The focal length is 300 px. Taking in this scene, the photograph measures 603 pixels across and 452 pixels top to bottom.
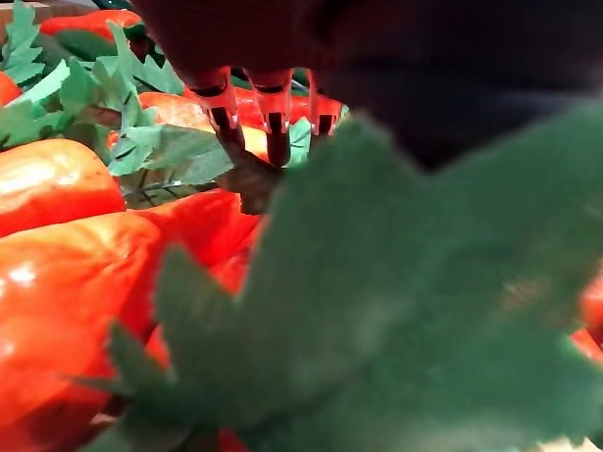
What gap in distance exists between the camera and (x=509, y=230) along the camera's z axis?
0.060 m

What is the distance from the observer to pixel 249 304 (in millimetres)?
75

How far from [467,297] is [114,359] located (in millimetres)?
91

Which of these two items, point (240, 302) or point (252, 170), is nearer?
point (240, 302)

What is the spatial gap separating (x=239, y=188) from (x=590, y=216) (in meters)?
0.121

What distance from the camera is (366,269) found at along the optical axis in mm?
66

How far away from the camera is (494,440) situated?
0.229ft

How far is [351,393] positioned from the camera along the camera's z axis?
74 mm

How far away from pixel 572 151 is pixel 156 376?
10.6 cm

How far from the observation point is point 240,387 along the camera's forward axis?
0.074m

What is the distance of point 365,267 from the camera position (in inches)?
2.60

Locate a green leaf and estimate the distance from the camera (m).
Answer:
[427, 312], 0.065 m

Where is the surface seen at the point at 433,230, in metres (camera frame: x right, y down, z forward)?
(0.028, 0.001, 0.062)

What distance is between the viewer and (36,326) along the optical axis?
0.249ft

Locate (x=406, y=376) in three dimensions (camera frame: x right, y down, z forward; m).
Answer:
(0.026, 0.037, 0.072)
